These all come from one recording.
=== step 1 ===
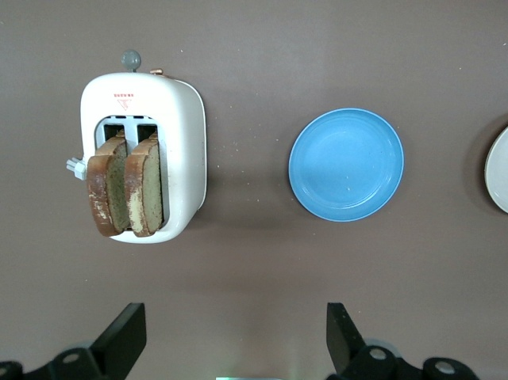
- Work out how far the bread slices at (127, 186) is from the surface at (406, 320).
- 24.2 in
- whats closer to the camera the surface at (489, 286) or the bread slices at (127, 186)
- the bread slices at (127, 186)
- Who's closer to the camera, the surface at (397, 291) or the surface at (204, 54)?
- the surface at (204, 54)
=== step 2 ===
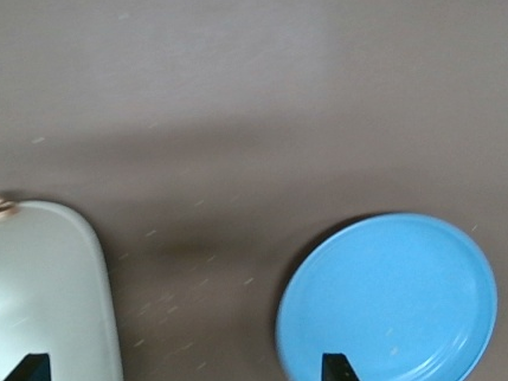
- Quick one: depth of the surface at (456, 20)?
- 15.4 in
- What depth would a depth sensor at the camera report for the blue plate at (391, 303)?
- 17.2 in
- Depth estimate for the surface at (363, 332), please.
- 17.3 in
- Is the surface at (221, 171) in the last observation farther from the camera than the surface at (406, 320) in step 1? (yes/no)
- no
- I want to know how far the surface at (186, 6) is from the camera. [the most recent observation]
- 14.0 in
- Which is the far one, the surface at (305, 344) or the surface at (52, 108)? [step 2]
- the surface at (305, 344)
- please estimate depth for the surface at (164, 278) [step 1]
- 24.1 in
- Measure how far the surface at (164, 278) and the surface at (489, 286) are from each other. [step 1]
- 25.9 in
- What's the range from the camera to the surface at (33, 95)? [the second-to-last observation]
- 20.5 in
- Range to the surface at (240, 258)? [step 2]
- 16.1 in
